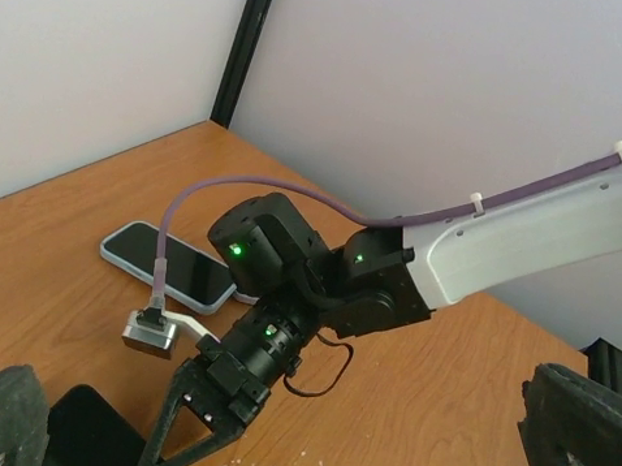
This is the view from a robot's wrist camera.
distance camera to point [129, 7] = 22.8 inches
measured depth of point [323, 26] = 31.3 inches
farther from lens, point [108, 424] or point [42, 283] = point [42, 283]
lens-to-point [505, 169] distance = 30.2 inches
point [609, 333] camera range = 31.7 inches
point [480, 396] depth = 24.4 inches
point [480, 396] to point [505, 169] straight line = 13.1 inches
